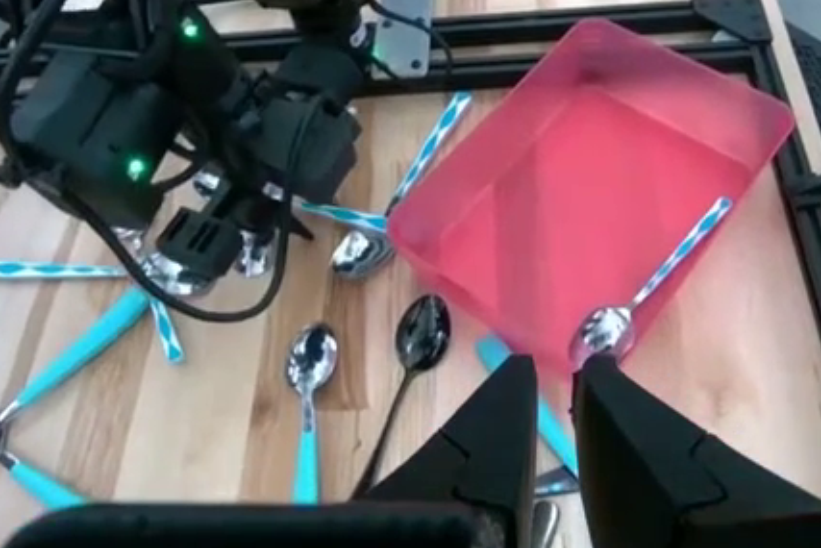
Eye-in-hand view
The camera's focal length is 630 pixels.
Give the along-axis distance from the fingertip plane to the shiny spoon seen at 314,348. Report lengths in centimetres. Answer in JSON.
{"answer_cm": 30}

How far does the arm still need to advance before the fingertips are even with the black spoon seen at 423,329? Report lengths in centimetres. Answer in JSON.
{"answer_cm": 30}

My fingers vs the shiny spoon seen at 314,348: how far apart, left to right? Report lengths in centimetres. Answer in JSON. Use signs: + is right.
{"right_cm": -14}

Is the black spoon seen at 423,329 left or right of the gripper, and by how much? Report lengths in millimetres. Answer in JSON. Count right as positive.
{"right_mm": -61}

